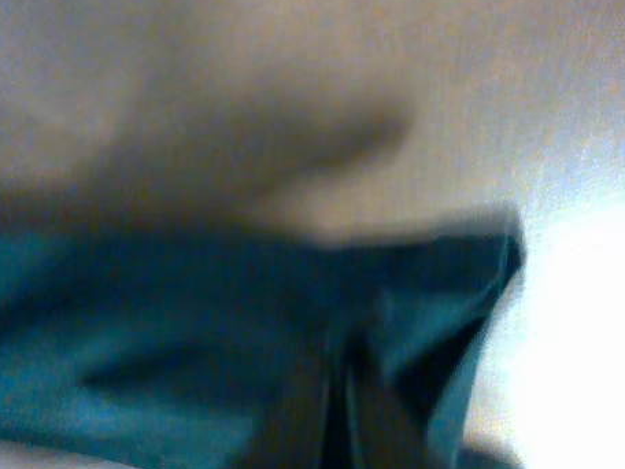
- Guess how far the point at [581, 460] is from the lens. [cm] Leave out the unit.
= 21.9
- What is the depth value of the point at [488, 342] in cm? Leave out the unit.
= 21.5
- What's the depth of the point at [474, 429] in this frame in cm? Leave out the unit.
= 22.9
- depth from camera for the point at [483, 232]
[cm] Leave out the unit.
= 20.4
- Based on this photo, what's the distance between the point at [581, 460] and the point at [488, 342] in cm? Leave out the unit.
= 8.1
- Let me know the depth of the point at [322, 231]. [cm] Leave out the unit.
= 22.3
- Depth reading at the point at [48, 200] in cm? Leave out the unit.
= 25.6
